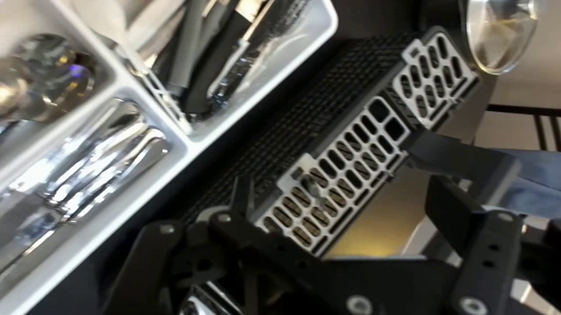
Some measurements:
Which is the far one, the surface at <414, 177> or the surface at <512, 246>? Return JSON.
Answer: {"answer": "surface at <414, 177>"}
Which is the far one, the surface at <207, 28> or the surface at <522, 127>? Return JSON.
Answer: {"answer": "surface at <522, 127>"}
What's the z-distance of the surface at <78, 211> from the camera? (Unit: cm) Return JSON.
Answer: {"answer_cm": 31}
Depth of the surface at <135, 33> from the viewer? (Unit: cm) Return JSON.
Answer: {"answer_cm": 30}
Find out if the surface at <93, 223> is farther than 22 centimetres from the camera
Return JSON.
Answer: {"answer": true}
